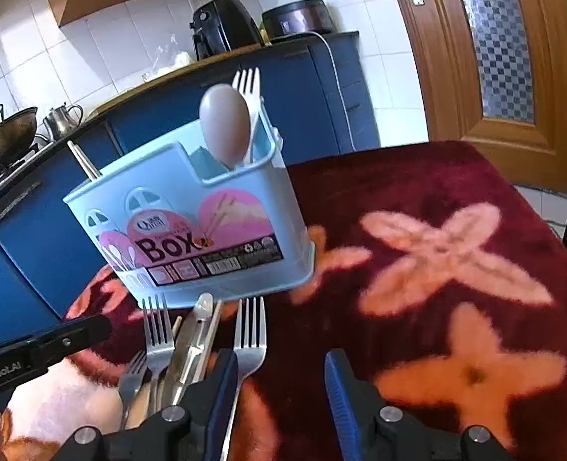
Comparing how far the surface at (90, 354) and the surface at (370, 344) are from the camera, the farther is the surface at (90, 354).
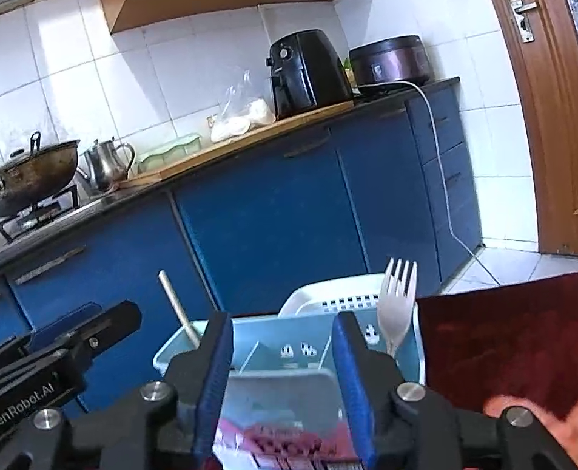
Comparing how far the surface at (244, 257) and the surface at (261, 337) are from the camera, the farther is the surface at (244, 257).
